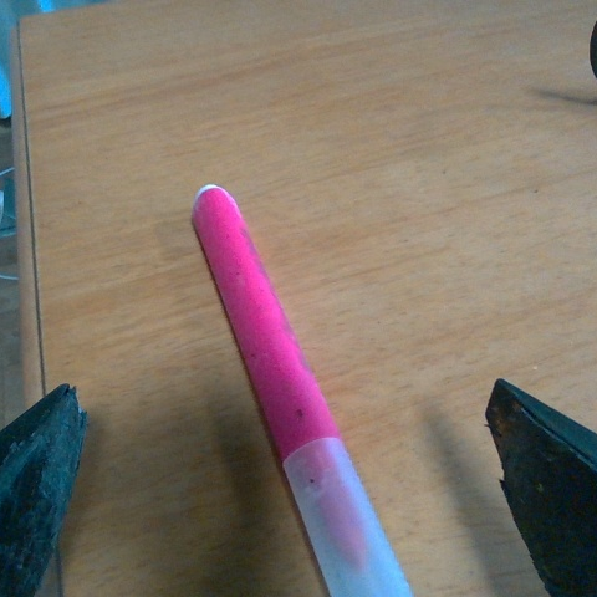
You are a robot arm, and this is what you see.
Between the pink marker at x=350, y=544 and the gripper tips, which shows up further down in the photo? the pink marker at x=350, y=544
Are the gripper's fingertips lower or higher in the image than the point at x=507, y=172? lower
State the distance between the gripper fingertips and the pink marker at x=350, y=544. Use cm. 3.2 cm
